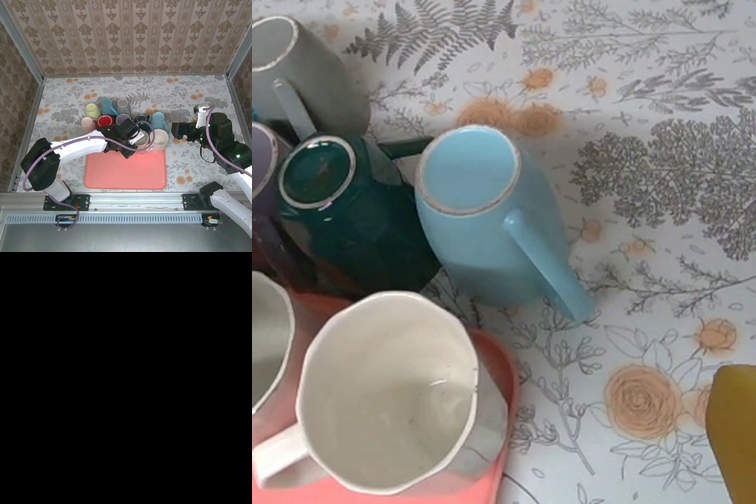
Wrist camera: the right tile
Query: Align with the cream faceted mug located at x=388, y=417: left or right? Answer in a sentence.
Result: The cream faceted mug located at x=388, y=417 is positioned to the gripper's left.
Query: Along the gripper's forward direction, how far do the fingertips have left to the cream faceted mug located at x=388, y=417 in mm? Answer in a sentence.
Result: In the gripper's forward direction, the gap from the tips to the cream faceted mug located at x=388, y=417 measures 161 millimeters.
